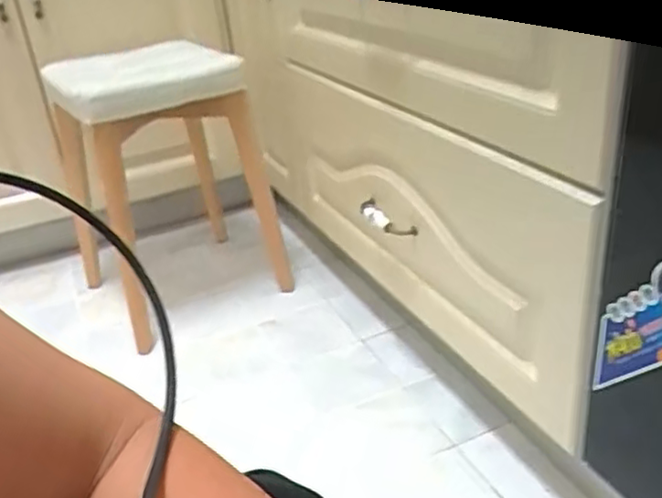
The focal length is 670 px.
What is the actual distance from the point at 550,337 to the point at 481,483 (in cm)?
25.3

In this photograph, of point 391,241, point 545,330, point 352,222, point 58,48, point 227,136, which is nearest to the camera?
point 545,330

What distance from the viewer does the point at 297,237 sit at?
1.670 metres

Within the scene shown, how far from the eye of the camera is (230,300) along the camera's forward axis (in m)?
1.473

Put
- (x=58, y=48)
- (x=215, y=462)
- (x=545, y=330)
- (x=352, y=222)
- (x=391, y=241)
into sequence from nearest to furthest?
(x=215, y=462)
(x=545, y=330)
(x=391, y=241)
(x=352, y=222)
(x=58, y=48)

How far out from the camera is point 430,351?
1148 millimetres

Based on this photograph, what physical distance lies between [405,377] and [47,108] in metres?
0.942

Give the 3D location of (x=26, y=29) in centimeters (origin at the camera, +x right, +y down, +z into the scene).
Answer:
(-62.7, -45.2, 138.2)

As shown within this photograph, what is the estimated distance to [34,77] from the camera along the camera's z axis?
4.602ft

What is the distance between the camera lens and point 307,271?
4.839ft

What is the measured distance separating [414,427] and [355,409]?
127 mm

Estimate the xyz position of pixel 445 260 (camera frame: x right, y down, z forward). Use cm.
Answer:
(16.0, 1.6, 93.4)

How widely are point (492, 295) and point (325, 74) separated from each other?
1.693ft

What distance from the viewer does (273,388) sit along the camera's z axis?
1.256 m

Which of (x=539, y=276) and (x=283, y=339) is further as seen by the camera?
(x=283, y=339)

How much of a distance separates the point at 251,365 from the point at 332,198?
359 millimetres

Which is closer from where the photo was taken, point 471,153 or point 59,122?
point 471,153

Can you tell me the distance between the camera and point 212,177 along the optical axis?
5.324 ft

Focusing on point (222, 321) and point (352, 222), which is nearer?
point (352, 222)

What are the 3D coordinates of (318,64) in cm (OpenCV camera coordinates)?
(-2.2, -32.9, 119.4)

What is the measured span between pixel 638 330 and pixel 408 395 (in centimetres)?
53.2

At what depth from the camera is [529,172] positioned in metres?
0.691

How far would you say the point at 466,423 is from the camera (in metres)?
1.011
